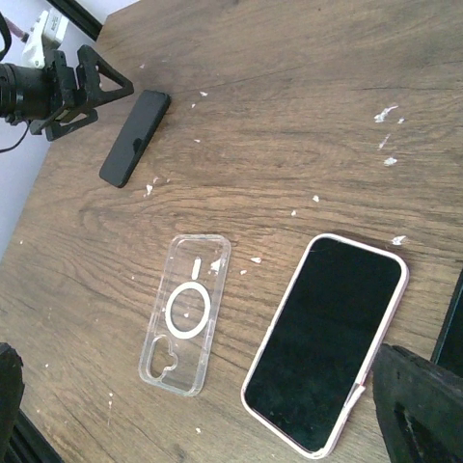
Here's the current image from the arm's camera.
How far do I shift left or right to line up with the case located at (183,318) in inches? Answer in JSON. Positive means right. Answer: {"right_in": -0.5}
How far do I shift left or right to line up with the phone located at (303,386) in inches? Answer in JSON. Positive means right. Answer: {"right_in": 3.0}
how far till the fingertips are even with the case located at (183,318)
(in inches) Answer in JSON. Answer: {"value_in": 9.1}
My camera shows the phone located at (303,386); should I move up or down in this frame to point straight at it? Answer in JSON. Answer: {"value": "down"}
